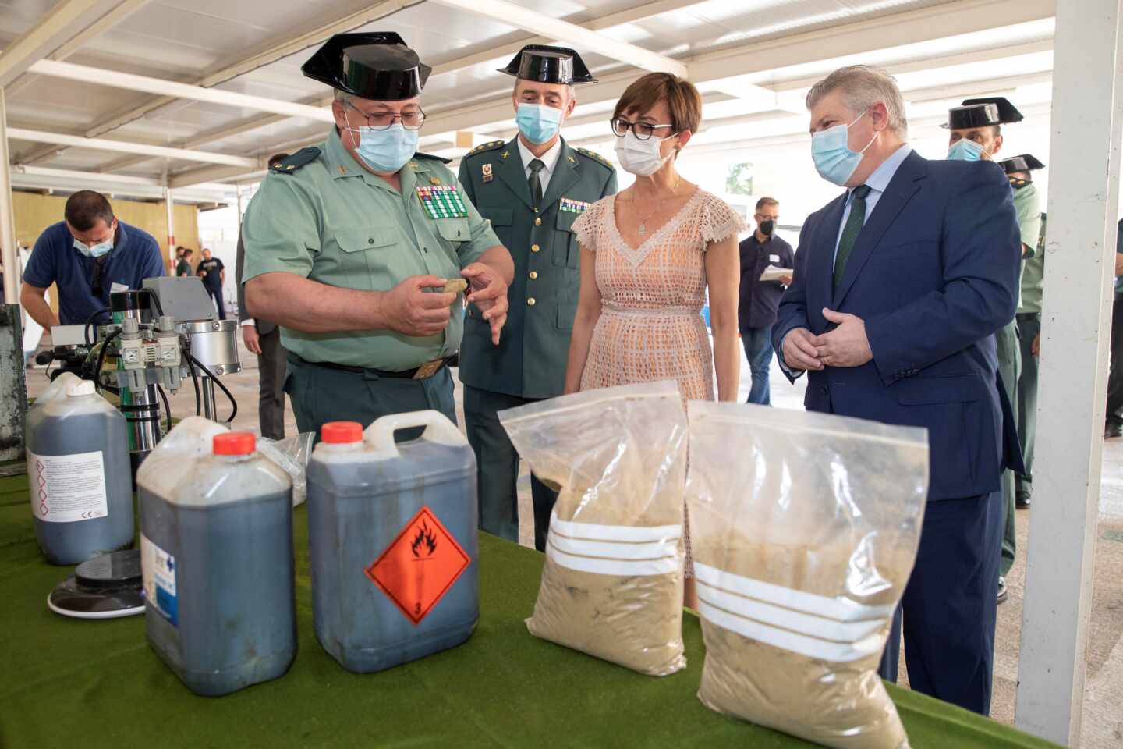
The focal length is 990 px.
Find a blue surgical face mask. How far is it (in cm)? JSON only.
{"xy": [837, 153], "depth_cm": 182.0}
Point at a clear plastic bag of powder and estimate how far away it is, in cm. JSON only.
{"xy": [611, 521], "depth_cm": 120.1}
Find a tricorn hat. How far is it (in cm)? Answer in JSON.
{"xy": [369, 66], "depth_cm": 180.4}
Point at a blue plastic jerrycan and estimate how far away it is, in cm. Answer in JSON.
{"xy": [393, 541], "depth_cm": 118.1}
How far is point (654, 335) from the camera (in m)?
2.18
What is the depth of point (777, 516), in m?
1.08
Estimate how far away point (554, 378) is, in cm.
250.5
